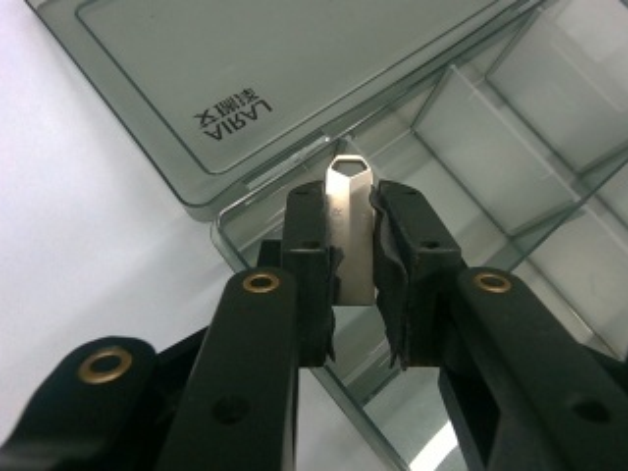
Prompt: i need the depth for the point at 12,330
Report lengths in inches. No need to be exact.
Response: 6

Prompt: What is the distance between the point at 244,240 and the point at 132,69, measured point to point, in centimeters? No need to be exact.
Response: 8

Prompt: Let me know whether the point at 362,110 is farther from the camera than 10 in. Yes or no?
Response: no

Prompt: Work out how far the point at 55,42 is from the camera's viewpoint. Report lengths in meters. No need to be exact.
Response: 0.18

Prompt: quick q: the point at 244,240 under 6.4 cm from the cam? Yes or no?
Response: no

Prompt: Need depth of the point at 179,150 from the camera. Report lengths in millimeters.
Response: 149

